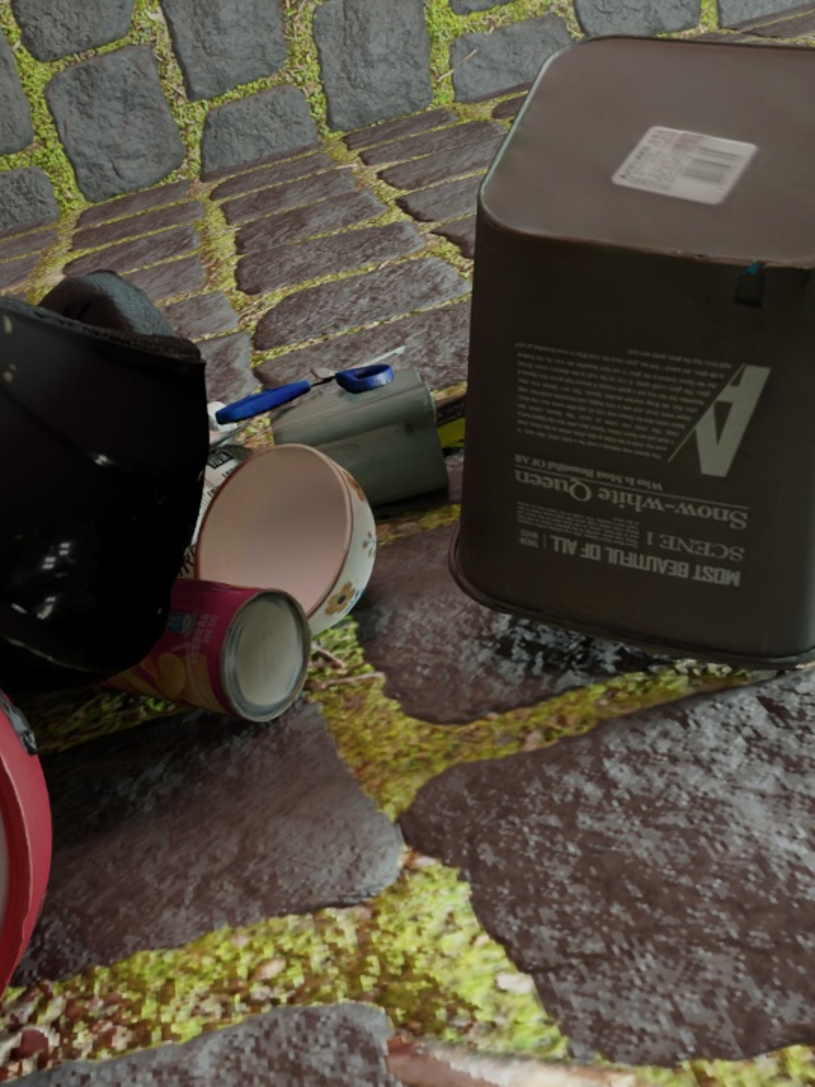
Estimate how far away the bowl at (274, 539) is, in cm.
79.2
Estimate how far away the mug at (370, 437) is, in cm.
90.5
